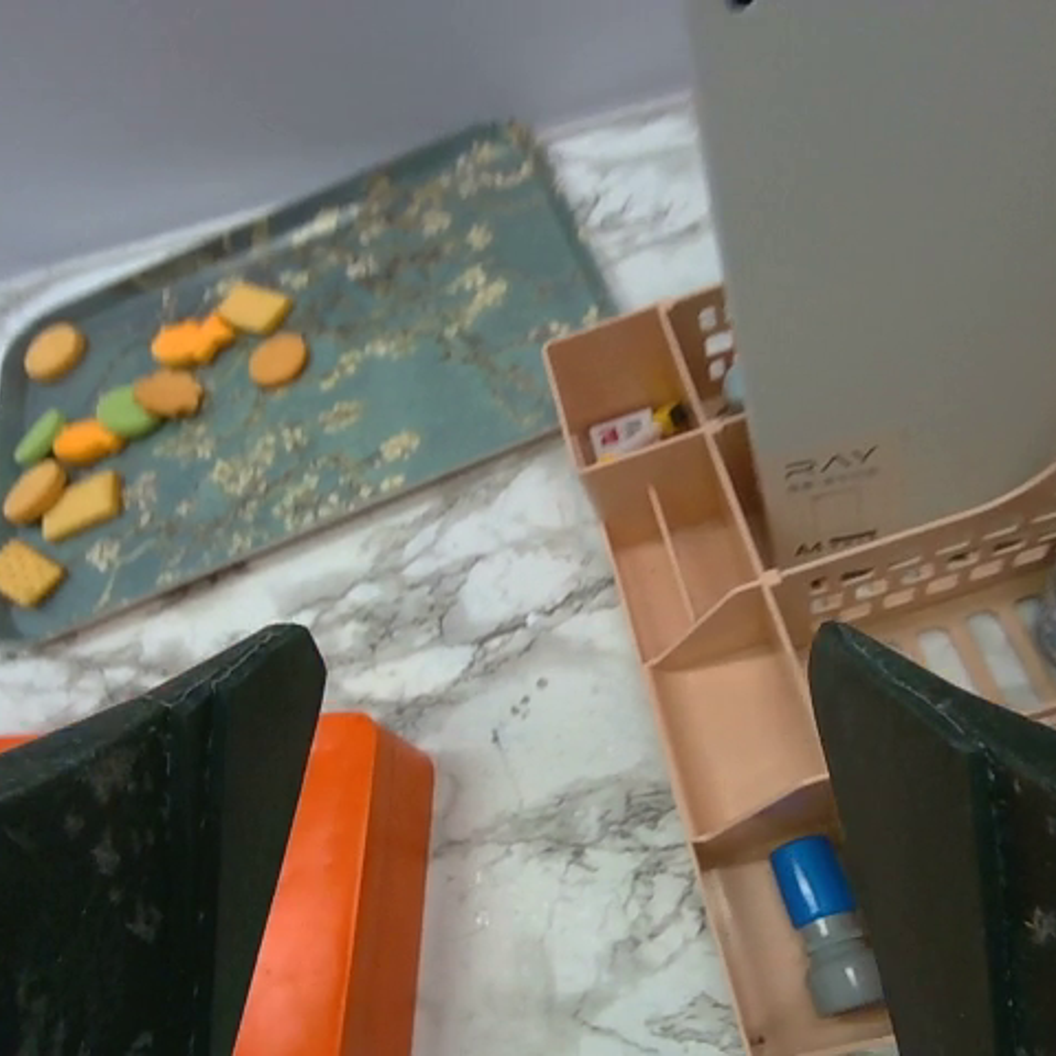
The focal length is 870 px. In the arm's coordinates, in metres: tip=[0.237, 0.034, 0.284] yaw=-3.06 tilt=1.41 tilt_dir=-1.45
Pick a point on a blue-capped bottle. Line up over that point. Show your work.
Blue-capped bottle: pixel (815, 881)
Where the gripper would land: (728, 883)
Offset right in the picture ~ 0.037 m
Offset up in the picture ~ -0.003 m
Picture right, in the arm's axes = (cos(yaw), sin(yaw)) = (cos(-3.06), sin(-3.06)) = (-0.997, -0.082)
Picture up, in the arm's axes = (-sin(yaw), cos(yaw)) = (0.082, -0.997)
Move = offset right * picture right + offset up * picture up = 0.037 * (-0.997, -0.082) + (-0.003) * (0.082, -0.997) = (-0.037, 0.000) m
Goal = tip + move = (0.237, 0.034) + (-0.037, 0.000) = (0.200, 0.034) m
Distance to move = sqrt((-0.037)**2 + 0.000**2) = 0.037 m
Lined up before moving (within 0.02 m)? 0.037 >= 0.02, so no
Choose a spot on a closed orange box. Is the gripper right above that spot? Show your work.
Closed orange box: pixel (353, 881)
Where the gripper would land: (728, 883)
Offset right in the picture ~ -0.148 m
Offset up in the picture ~ -0.001 m
Picture right, in the arm's axes = (cos(yaw), sin(yaw)) = (cos(-3.06), sin(-3.06)) = (-0.997, -0.082)
Picture up, in the arm's axes = (-sin(yaw), cos(yaw)) = (0.082, -0.997)
Move = offset right * picture right + offset up * picture up = -0.148 * (-0.997, -0.082) + (-0.001) * (0.082, -0.997) = (0.147, 0.013) m
Goal = tip + move = (0.237, 0.034) + (0.147, 0.013) = (0.384, 0.047) m
Distance to move = sqrt(0.147**2 + 0.013**2) = 0.148 m
Lined up (within 0.02 m)? 0.148 >= 0.02, so no
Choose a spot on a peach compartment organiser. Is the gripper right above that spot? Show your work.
Peach compartment organiser: pixel (727, 661)
Where the gripper would land: (728, 883)
Offset right in the picture ~ 0.010 m
Offset up in the picture ~ 0.094 m
Picture right, in the arm's axes = (cos(yaw), sin(yaw)) = (cos(-3.06), sin(-3.06)) = (-0.997, -0.082)
Picture up, in the arm's axes = (-sin(yaw), cos(yaw)) = (0.082, -0.997)
Move = offset right * picture right + offset up * picture up = 0.010 * (-0.997, -0.082) + 0.094 * (0.082, -0.997) = (-0.002, -0.095) m
Goal = tip + move = (0.237, 0.034) + (-0.002, -0.095) = (0.235, -0.061) m
Distance to move = sqrt((-0.002)**2 + (-0.095)**2) = 0.095 m
Lined up (within 0.02 m)? 0.095 >= 0.02, so no
